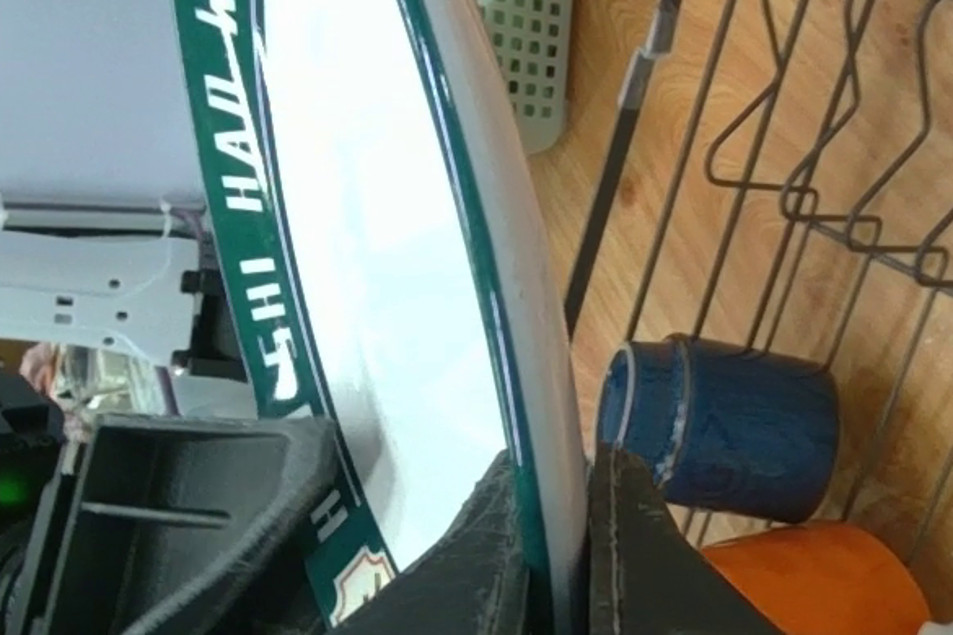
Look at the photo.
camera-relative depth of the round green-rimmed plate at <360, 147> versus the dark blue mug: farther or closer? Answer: Closer.
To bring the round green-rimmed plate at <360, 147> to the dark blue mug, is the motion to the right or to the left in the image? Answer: Right.
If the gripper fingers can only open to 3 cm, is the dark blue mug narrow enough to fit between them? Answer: No.
